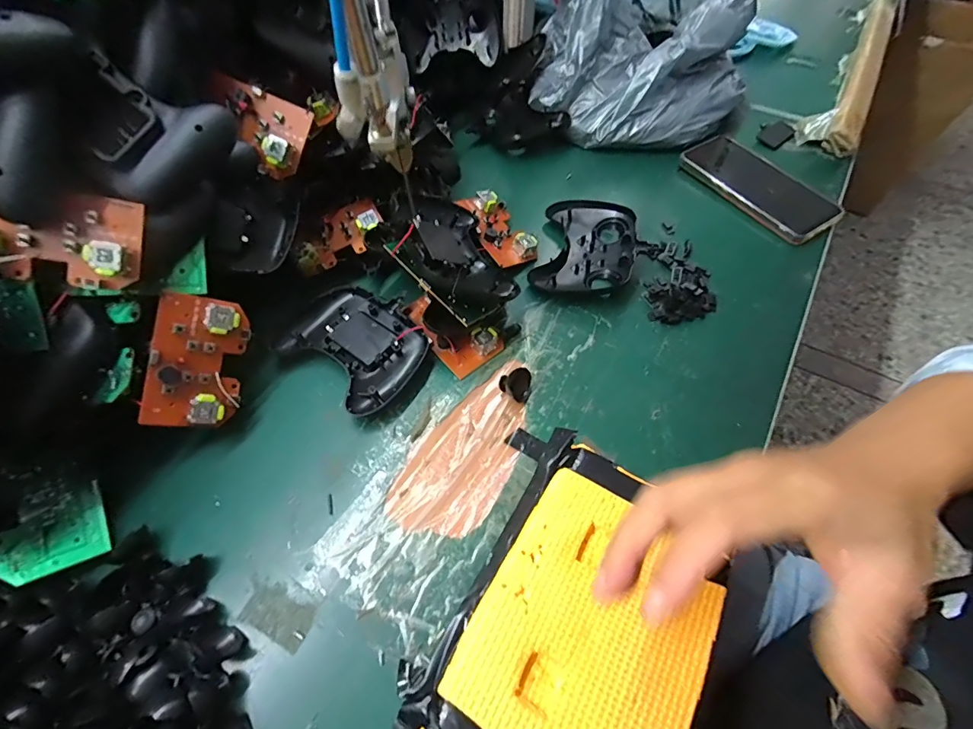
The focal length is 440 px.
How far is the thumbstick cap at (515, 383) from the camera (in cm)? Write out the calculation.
Endpoints: (519, 366), (519, 403)
Actual size ≈ 2.9 cm
Size in the image = 403 - 366 = 37 px
Distance = focal length * actual size / size in the image = 440 * 2.9 / 37 = 34.5 cm
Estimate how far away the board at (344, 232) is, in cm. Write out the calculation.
Endpoints: (294, 257), (382, 216)
Actual size ≈ 8.9 cm
Size in the image = sqrt((382 - 294)^2 + (257 - 216)^2) = 97 px
Distance = focal length * actual size / size in the image = 440 * 8.9 / 97 = 40.4 cm
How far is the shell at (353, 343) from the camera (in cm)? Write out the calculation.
Endpoints: (309, 306), (405, 386)
Actual size ≈ 10.4 cm
Size in the image = sqrt((405 - 309)^2 + (386 - 306)^2) = 125 px
Distance = focal length * actual size / size in the image = 440 * 10.4 / 125 = 36.6 cm
